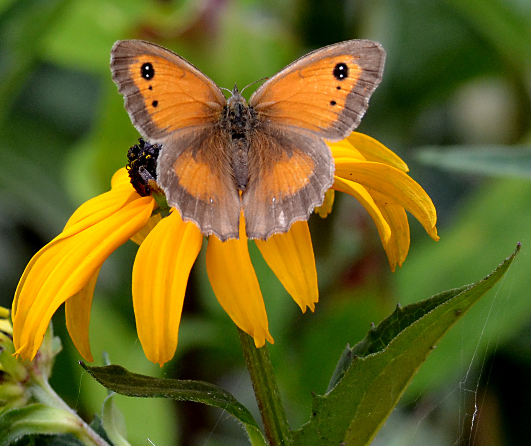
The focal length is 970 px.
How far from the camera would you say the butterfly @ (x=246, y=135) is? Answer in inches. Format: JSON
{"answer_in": 6.3}
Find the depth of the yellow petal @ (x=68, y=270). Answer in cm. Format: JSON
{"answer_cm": 13.7}
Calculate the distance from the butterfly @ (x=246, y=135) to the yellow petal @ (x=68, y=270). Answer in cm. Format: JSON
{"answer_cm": 4.0}
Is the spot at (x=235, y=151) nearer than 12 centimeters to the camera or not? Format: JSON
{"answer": false}
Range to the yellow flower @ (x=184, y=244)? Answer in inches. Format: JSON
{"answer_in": 5.4}
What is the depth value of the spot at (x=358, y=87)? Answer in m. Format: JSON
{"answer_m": 0.147}
